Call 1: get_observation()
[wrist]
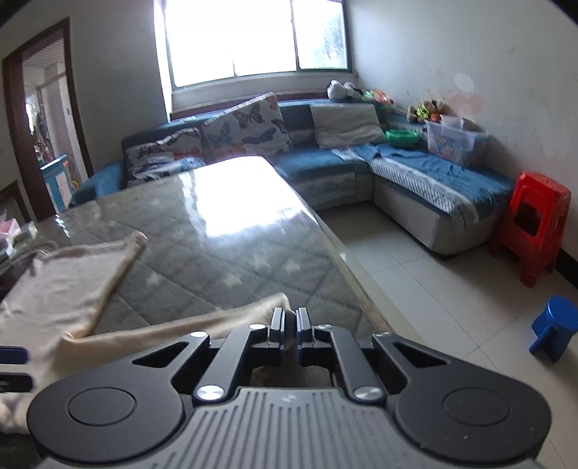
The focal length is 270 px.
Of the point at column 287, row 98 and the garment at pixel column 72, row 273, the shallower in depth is the garment at pixel column 72, row 273.
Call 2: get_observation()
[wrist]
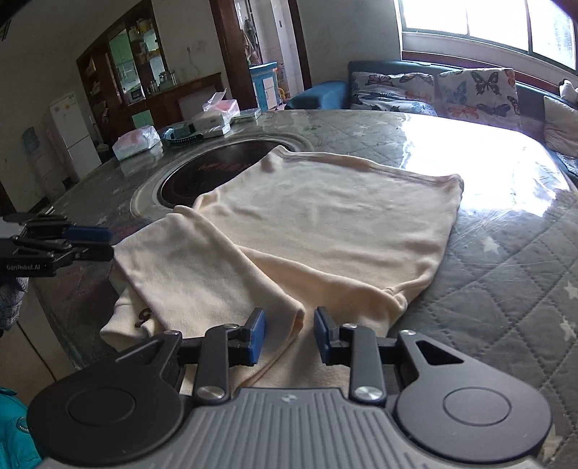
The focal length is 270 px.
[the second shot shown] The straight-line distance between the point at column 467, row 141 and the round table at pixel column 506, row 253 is 30 cm.
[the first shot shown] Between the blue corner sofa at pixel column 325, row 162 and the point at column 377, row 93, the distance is 128 cm.
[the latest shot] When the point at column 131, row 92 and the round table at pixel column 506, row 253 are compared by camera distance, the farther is the point at column 131, row 92.
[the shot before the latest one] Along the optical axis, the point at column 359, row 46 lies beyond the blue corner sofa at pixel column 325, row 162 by 68 cm.
